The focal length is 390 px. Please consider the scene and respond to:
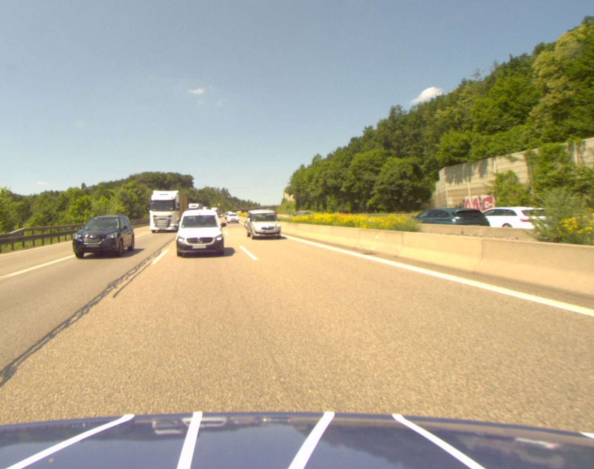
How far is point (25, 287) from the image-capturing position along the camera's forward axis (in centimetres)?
837

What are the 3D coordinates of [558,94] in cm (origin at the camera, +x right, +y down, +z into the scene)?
(1868, -1065, 3485)

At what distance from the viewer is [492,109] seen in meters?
42.2

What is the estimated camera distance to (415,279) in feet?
33.2

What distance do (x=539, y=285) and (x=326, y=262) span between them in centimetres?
580

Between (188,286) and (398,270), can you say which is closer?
(188,286)

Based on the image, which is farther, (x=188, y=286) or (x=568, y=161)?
(x=568, y=161)

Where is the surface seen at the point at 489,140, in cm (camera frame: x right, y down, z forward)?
(1711, -896, 4220)

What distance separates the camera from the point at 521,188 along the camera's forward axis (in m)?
37.9

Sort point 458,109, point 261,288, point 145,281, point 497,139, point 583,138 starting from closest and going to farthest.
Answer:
point 261,288 < point 145,281 < point 583,138 < point 497,139 < point 458,109

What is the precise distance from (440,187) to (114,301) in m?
51.9

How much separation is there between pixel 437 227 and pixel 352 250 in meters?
3.06

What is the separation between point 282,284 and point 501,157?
36321 millimetres

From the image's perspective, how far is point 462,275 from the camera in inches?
414

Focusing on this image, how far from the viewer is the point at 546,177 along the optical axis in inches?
1367

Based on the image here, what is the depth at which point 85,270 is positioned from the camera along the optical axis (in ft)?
37.1

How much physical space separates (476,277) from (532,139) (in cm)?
3225

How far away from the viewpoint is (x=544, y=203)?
985 cm

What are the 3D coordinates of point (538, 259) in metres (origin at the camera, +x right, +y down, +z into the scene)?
(4.29, 0.44, 8.74)

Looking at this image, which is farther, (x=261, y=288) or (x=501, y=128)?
(x=501, y=128)

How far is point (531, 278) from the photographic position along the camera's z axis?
881cm

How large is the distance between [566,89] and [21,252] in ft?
130

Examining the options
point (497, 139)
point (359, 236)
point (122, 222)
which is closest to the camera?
point (122, 222)
